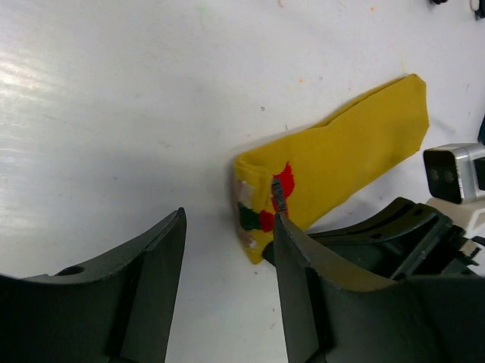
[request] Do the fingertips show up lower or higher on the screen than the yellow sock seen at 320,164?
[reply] lower
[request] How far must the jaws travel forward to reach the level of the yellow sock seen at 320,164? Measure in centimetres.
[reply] 8.6 centimetres
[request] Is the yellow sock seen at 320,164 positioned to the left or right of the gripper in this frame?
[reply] right
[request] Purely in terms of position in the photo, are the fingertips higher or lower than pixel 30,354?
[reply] higher
